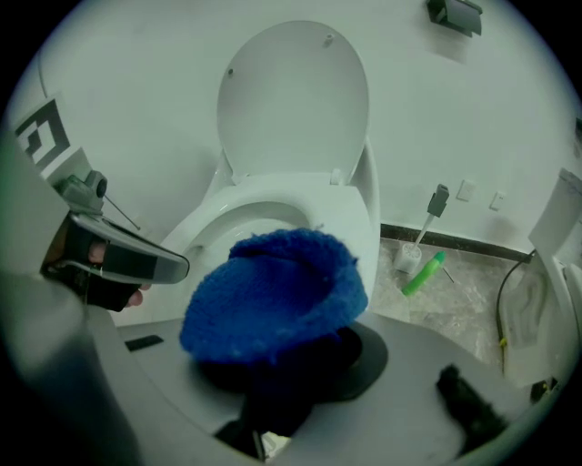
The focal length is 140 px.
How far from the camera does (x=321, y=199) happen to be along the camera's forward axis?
0.23 meters

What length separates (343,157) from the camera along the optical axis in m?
0.25

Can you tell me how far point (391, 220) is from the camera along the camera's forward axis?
1.961ft

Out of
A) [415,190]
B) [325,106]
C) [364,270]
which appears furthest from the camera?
[415,190]

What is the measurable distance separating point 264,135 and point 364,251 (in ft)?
1.07

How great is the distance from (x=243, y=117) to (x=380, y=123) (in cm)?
48.0

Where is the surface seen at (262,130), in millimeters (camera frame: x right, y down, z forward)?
(-73, -241, 282)

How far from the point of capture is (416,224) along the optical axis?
555mm

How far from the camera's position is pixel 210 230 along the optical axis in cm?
28.5

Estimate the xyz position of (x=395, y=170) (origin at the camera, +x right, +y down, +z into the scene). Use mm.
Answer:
(426, -254, 469)

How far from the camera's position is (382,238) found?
672mm

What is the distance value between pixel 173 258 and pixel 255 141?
12.59 inches

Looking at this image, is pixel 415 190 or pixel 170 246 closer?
pixel 170 246

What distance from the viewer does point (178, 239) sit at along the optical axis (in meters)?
0.23

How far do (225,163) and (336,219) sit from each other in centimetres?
35.6

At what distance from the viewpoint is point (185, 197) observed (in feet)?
1.99

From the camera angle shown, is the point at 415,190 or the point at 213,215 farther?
the point at 415,190

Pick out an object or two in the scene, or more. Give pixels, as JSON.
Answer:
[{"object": "cloth", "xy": [274, 292]}]
